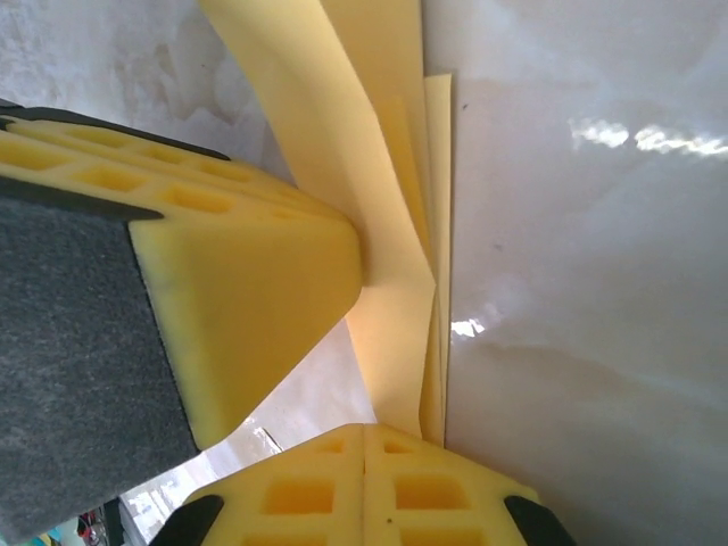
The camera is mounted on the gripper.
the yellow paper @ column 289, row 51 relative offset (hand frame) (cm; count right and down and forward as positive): (-1, -7, +1)
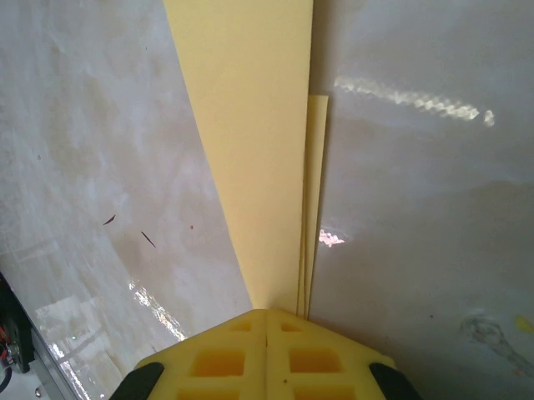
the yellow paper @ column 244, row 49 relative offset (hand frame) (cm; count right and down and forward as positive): (-1, -7, +1)
